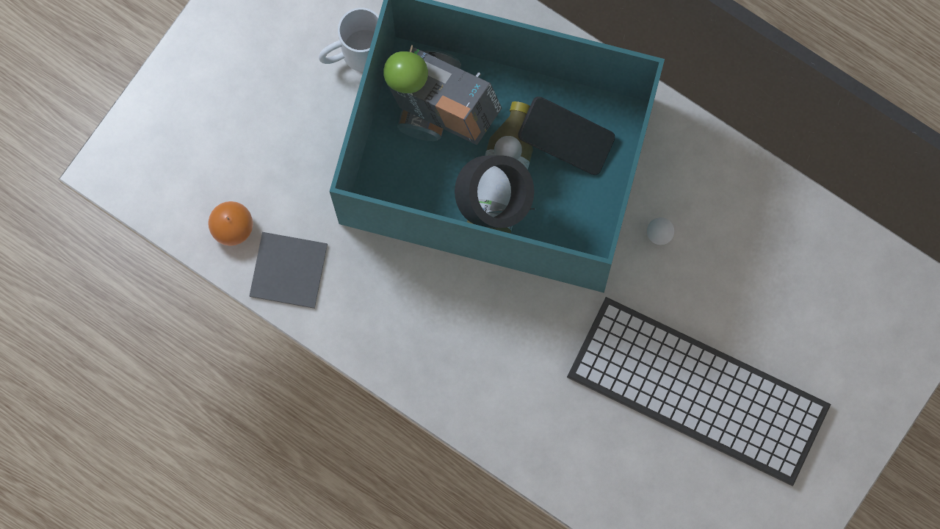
Operator: Any idea how far pixel 868,504 is from pixel 593,346 (centimetres)? Roughly is fine. Don't use digits.
Robot: Ninety-four centimetres.
Operator: Estimate depth: pixel 593,346. Measure in centimetres. Roughly is fine. Don't use digits.
Robot: Three hundred fifty-six centimetres.
Operator: What's the z-distance of the box located at 452,100 from the camera (centimetres)? Roughly is fine. Don't use digits.
Robot: Three hundred forty-seven centimetres.
Operator: Is the tile located at 288,270 further away from the camera than pixel 313,400? Return a boolean.
Robot: False
Operator: Which one is less deep in the scene, the phone located at 566,135 or pixel 868,504?
Robot: The phone located at 566,135.
